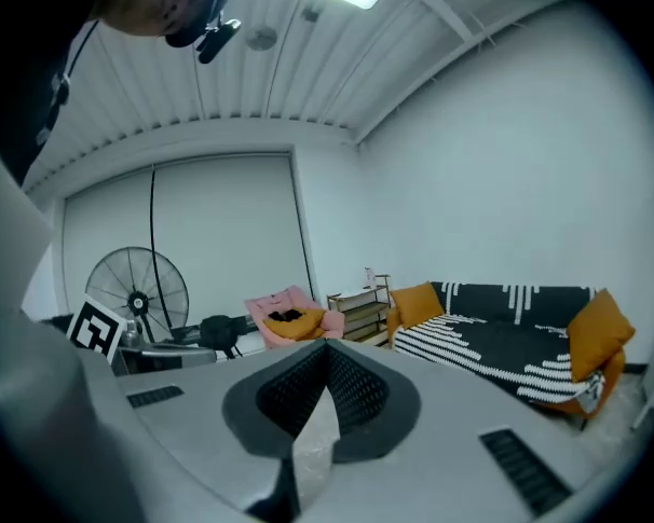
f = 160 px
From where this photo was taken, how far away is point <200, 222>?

About 1642 millimetres.

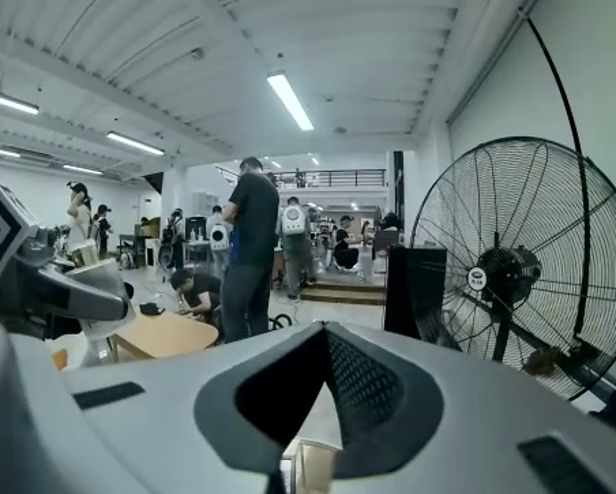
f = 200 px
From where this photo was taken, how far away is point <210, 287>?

About 2313 millimetres.

